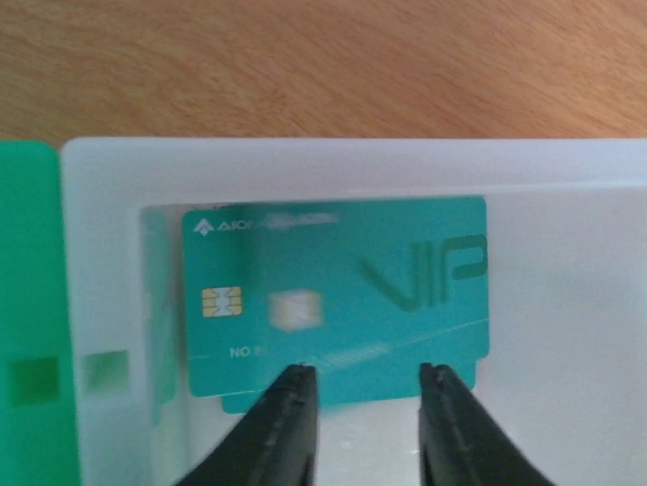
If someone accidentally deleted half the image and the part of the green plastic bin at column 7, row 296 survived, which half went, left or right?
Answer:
right
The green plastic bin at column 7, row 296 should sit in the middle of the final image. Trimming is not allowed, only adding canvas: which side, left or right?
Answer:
left
